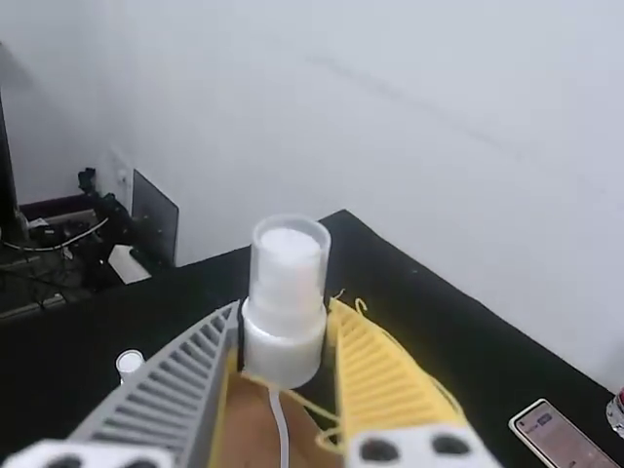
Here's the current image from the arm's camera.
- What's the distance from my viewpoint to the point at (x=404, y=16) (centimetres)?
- 59.9 centimetres
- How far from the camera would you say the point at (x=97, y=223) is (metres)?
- 1.559 metres
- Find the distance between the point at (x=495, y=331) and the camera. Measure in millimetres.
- 625 millimetres
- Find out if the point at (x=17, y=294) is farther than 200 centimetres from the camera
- No
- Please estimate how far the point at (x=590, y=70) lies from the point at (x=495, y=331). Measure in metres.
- 0.350 metres
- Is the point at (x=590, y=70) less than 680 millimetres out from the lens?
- Yes
